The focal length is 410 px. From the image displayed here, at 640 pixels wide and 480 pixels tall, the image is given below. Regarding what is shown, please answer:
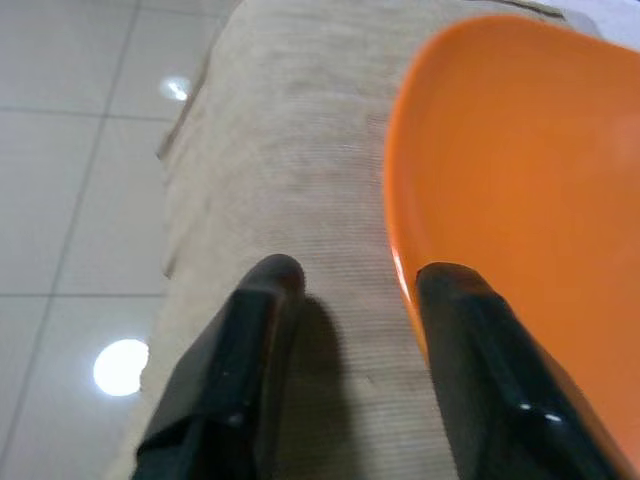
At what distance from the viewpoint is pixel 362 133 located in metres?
0.143

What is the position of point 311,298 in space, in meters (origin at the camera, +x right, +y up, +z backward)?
(-0.003, -0.015, -0.108)

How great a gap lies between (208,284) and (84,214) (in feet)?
2.976

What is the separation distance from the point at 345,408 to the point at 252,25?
0.555 feet

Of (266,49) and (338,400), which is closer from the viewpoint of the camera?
(338,400)

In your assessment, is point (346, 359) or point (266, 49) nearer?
point (346, 359)

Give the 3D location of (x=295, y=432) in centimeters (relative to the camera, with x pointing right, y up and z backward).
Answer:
(-0.6, -4.2, -9.0)

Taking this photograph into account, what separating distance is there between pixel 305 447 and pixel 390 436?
0.019 metres

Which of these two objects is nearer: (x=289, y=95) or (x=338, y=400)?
(x=338, y=400)

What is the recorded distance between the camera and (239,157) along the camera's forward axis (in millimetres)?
143

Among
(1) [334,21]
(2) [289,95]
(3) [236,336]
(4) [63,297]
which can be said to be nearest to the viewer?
(3) [236,336]

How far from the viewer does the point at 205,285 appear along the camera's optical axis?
128mm

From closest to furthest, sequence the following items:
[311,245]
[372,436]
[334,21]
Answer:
[372,436] → [311,245] → [334,21]

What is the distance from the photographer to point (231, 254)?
123 mm

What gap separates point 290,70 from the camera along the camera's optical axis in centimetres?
16.1

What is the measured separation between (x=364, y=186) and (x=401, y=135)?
2.4 cm

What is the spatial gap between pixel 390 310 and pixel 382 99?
87 mm

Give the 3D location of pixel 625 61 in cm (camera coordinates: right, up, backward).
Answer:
(14.6, 8.8, -19.3)

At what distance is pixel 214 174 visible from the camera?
0.513 ft

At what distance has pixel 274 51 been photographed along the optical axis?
16.9 centimetres

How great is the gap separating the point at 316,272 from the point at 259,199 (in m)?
0.032

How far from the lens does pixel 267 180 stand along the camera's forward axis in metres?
0.131

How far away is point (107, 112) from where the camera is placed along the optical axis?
3.351ft
